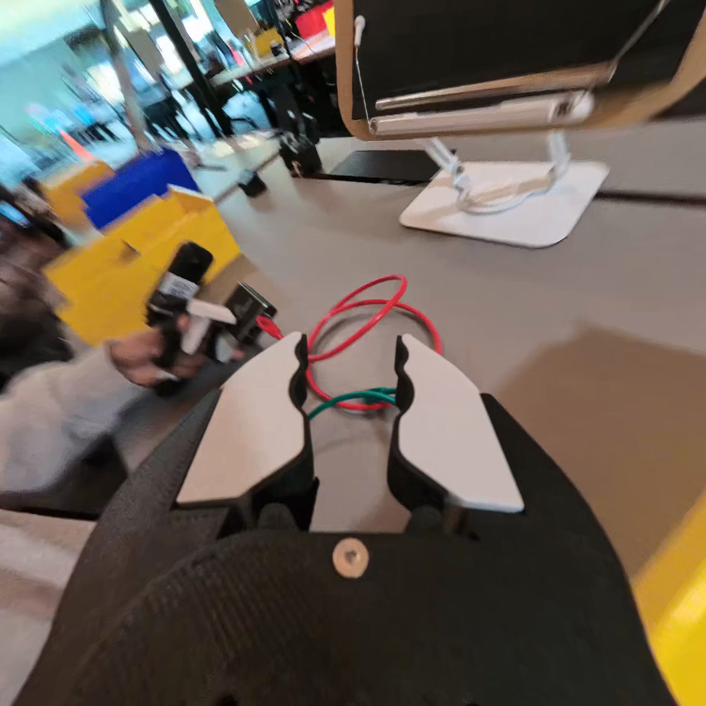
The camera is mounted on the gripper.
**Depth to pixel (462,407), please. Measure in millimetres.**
88 millimetres

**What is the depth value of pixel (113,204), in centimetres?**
75.6 centimetres

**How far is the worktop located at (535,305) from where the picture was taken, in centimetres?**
30.1 centimetres

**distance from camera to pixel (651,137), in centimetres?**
38.5 centimetres

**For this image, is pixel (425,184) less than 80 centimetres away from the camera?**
Yes

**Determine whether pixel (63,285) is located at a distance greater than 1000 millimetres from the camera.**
No

